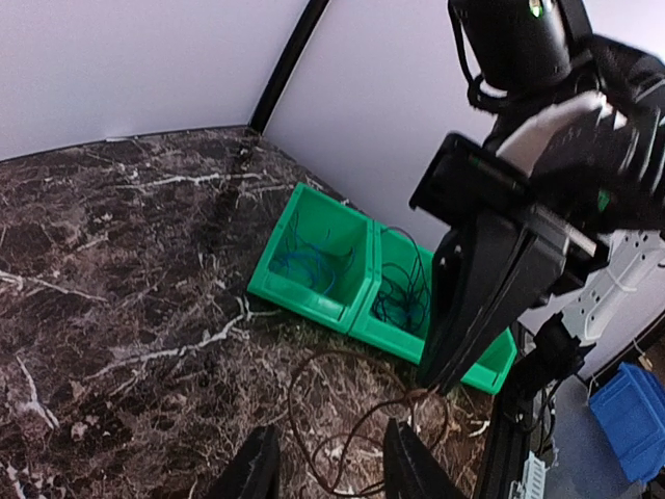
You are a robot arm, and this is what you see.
> is the spot at pixel (426, 405) closer than 860 millimeters to the camera
yes
> Does the spot at pixel (176, 174) appear closer to the camera than the spot at pixel (590, 199) in this picture?
no
> does the spot at pixel (346, 373) exceed 700 millimeters in distance from the camera
no
> The spot at pixel (176, 174) and the spot at pixel (472, 337): distance? Reply in plain English.
Straight-line distance, the spot at pixel (176, 174) to the spot at pixel (472, 337): 492 millimeters.
> distance camera the spot at pixel (433, 87)
Reply in plain English.
The camera sees the spot at pixel (433, 87) at a depth of 631 millimeters.
> Out of the spot at pixel (472, 337) and the spot at pixel (289, 272), which one is the farther away? Reply in plain English.
Comparing the spot at pixel (472, 337) with the spot at pixel (289, 272), the object at greater depth is the spot at pixel (289, 272).
